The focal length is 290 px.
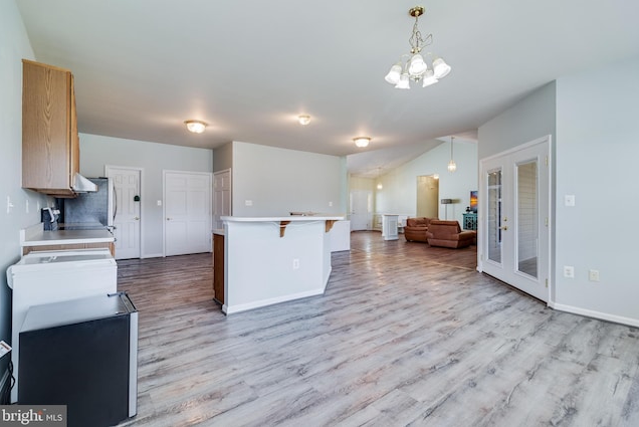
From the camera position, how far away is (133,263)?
5.69m

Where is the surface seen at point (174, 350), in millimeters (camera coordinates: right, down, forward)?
(-1154, 1087, 2342)

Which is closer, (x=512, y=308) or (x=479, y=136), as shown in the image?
(x=512, y=308)

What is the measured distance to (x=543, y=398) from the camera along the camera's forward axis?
69.6 inches

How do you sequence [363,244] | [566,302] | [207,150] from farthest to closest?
[363,244], [207,150], [566,302]

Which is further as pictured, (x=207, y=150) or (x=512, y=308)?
(x=207, y=150)

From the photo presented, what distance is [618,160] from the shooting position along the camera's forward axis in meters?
2.89

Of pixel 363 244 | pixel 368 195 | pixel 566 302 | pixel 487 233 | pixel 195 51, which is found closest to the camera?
pixel 195 51

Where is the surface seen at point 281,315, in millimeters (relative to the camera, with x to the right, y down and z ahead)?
(-389, 1060, 3045)

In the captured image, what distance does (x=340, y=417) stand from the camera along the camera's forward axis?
1597 millimetres

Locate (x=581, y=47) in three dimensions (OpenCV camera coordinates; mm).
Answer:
(2305, -1459, 2606)

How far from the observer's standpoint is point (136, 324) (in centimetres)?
157

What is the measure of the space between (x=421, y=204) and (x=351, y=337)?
10.9m

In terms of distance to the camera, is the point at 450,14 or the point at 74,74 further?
the point at 74,74

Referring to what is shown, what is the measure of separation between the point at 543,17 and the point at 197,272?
523 cm

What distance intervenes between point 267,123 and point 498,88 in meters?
3.24

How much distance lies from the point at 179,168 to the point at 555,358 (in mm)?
6925

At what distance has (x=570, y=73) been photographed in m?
3.10

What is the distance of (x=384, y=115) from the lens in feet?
14.5

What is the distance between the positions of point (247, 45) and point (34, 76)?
1621 mm

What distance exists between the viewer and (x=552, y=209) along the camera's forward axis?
3282mm

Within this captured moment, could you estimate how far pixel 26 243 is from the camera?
7.20 feet

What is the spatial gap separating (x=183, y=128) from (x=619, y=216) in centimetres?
594
